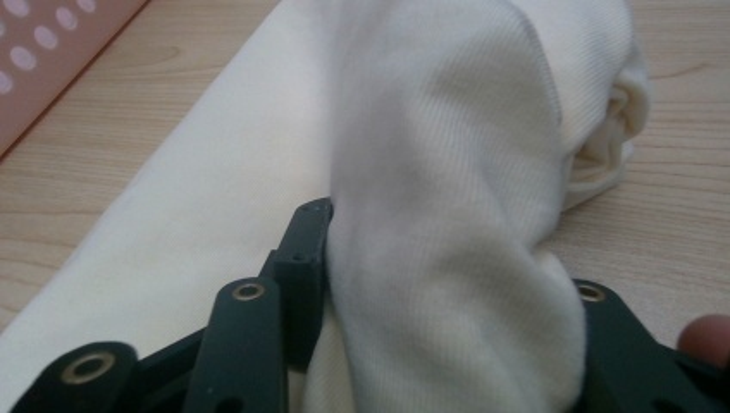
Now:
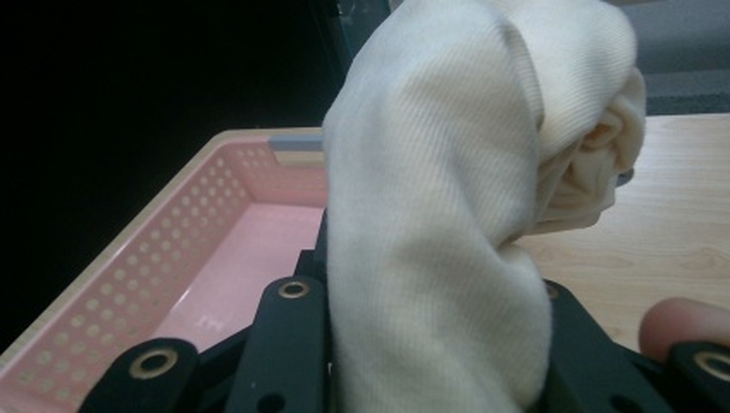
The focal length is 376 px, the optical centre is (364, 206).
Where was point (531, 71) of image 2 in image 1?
moved
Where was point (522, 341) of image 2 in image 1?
moved
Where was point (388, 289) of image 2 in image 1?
moved
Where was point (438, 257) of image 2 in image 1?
moved
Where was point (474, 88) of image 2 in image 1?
moved
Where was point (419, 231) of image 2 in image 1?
moved
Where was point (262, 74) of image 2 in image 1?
out of view
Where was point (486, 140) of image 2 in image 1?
moved
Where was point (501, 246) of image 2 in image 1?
on the gripper
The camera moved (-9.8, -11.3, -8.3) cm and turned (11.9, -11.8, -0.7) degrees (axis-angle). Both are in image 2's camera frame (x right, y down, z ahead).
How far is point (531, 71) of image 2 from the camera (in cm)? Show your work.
Match in image 1: it moved, so can't triangulate
Depth by eye ≈ 6.8 cm
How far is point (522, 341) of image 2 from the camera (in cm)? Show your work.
Match in image 1: it moved, so can't triangulate
Depth by eye ≈ 6.1 cm
